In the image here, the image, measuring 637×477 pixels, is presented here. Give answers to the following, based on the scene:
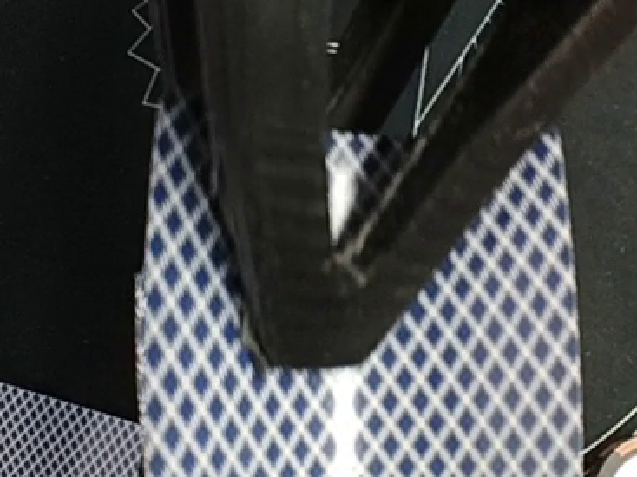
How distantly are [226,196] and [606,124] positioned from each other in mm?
187

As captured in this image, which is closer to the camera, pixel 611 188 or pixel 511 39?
pixel 511 39

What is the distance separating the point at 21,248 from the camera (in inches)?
8.07

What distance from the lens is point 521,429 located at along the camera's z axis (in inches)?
2.66

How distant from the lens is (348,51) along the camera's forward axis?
0.339 ft

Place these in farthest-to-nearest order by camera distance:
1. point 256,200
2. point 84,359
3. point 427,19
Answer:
point 84,359
point 427,19
point 256,200

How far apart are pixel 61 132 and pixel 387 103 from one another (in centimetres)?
16.1

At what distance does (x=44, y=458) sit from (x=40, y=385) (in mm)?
26

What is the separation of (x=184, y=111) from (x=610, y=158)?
178 mm

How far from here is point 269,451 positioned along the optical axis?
0.067 meters

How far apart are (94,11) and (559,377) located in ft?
0.772

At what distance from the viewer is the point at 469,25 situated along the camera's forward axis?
216 mm

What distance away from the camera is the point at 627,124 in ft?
0.660

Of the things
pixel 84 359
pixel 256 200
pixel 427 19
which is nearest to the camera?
pixel 256 200

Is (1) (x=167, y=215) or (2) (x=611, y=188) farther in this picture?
(2) (x=611, y=188)

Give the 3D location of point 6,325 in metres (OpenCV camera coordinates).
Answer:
(-0.118, 0.034, 0.198)

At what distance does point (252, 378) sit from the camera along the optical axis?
6.9 cm

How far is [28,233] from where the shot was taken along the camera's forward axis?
206 millimetres

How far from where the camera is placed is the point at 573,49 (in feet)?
0.199

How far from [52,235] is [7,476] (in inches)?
3.57

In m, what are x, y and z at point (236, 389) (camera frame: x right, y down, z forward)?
(-0.010, 0.018, 0.068)

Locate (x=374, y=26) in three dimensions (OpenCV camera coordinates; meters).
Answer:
(0.010, -0.038, 0.101)

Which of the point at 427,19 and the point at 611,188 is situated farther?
the point at 611,188
